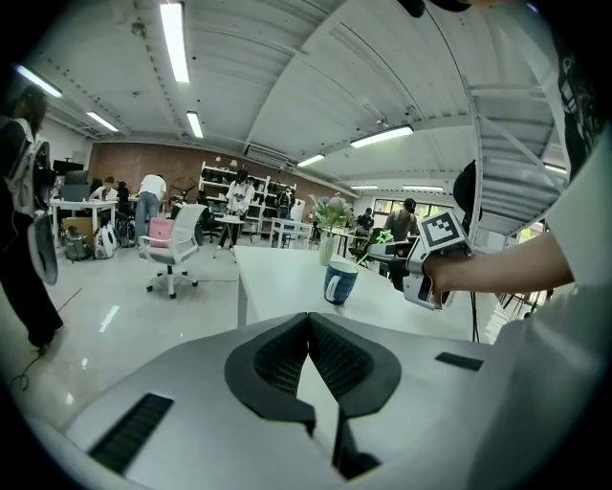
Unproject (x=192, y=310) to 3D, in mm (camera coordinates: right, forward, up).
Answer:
(-1345, 1313, -789)

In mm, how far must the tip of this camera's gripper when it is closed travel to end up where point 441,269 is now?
216

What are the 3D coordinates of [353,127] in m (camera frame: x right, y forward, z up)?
(1.092, 2.972, 2.853)

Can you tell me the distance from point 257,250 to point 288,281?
408mm

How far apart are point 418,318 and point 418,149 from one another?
453.3 cm

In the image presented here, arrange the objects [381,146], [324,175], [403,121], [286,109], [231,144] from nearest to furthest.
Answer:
1. [403,121]
2. [286,109]
3. [381,146]
4. [231,144]
5. [324,175]

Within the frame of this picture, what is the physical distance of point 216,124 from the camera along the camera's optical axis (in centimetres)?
324.7

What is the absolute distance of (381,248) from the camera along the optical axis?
32.9cm

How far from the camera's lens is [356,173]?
19.617 feet

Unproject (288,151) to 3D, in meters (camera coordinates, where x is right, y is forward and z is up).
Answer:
(-0.820, 5.071, 3.529)

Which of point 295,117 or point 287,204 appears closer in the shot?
point 295,117

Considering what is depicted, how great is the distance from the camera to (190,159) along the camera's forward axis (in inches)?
159.72

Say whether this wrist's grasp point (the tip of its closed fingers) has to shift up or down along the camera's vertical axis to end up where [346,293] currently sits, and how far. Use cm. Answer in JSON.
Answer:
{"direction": "down", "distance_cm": 10.1}

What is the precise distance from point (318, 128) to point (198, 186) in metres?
4.452

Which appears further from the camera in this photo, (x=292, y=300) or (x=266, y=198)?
(x=266, y=198)

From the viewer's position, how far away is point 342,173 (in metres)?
6.343

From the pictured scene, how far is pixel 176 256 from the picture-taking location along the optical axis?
1.230m

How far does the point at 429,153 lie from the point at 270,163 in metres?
5.661

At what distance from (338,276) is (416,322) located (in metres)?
0.318

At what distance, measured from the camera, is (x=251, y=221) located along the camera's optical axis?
5.399 meters

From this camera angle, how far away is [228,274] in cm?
236.1

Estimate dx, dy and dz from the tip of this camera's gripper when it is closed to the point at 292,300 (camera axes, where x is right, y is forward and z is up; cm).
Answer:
(-6.0, 30.5, -12.3)

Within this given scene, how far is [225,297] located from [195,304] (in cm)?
41.2

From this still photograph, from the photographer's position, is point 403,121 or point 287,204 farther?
point 287,204

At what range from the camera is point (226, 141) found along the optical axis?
13.726ft

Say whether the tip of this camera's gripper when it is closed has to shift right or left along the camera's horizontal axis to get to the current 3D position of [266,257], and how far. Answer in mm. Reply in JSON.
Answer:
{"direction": "left", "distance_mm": 235}

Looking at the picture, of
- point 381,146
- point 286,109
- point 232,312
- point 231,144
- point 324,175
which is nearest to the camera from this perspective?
point 232,312
